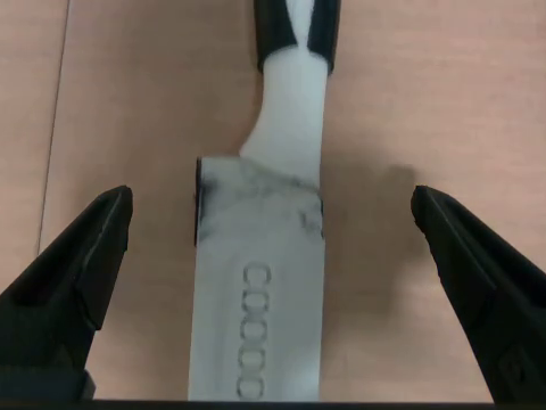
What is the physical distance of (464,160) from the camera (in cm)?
17.1

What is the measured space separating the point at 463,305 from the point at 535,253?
87 mm

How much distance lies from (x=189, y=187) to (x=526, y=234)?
14.7cm

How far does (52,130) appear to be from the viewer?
15.8 cm

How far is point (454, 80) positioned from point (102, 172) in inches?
6.41

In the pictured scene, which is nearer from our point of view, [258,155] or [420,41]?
[258,155]

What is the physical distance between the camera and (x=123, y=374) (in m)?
0.147

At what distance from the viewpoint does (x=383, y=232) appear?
0.164 metres

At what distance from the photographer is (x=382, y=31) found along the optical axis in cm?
17.6

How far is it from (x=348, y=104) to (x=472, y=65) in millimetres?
59

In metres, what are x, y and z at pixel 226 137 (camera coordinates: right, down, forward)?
(-0.021, -0.030, 0.164)

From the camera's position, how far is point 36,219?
5.95 inches

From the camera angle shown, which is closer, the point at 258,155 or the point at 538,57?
the point at 258,155

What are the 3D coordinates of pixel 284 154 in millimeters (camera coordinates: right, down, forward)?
(4, -19, 138)

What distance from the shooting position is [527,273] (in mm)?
92

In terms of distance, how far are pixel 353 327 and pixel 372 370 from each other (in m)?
0.019

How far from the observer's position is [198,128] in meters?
0.164

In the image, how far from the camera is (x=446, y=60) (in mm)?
175

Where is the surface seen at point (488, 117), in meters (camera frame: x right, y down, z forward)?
(0.096, -0.039, 0.173)

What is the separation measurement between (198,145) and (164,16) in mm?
65
